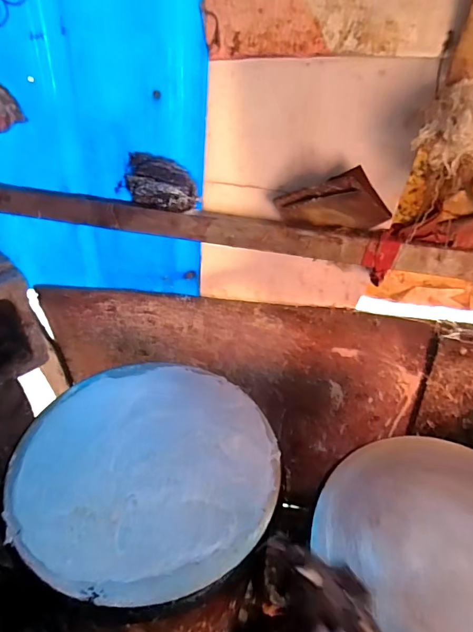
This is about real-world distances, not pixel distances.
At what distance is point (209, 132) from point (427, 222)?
368mm

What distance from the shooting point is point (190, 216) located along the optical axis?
0.701m

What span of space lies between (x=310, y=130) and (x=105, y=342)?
650 mm

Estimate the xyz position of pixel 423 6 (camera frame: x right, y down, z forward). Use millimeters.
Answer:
(221, -366, 492)

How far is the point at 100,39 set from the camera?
61.6 centimetres

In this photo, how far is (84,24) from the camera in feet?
1.998

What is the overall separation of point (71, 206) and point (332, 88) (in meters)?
0.469

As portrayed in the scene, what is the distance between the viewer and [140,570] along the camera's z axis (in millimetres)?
481

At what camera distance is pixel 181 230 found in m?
0.721

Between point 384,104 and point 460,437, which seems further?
point 460,437

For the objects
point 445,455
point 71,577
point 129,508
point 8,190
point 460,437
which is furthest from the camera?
point 460,437

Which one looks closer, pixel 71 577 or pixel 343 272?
pixel 71 577

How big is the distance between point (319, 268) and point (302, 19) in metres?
0.380

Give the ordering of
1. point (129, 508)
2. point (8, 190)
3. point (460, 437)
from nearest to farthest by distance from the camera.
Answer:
point (129, 508) < point (8, 190) < point (460, 437)

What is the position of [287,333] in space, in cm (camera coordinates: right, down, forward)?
(10.6, 3.6, 86.3)

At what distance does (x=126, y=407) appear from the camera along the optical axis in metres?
0.640

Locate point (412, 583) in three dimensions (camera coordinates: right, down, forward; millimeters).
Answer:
(203, 308, 479)

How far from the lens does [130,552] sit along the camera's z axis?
495 millimetres

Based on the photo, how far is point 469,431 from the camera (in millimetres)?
910

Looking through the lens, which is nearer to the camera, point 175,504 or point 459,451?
point 175,504

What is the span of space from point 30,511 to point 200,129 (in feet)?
1.998

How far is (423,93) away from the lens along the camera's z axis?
1.811 feet

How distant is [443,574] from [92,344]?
0.809 meters
